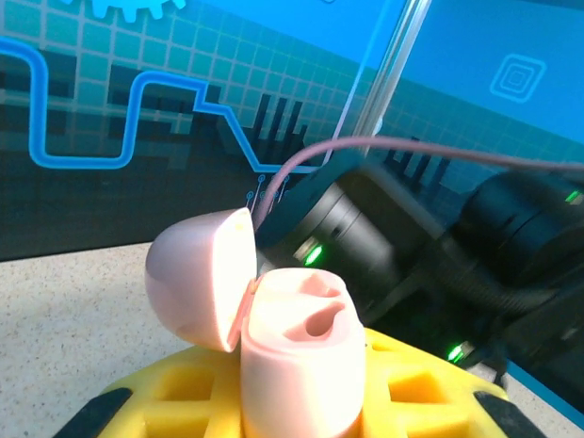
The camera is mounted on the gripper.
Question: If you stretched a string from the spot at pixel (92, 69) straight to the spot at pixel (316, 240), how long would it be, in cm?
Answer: Roughly 46.0 cm.

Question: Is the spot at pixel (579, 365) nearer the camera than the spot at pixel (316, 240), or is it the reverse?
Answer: Closer: the spot at pixel (316, 240)

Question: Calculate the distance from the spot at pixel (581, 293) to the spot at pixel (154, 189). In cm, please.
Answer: approx 59.5 cm

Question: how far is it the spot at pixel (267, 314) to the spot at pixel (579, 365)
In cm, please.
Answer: About 82.1 cm, straight-line.

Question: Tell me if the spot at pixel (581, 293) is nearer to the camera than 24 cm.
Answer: yep

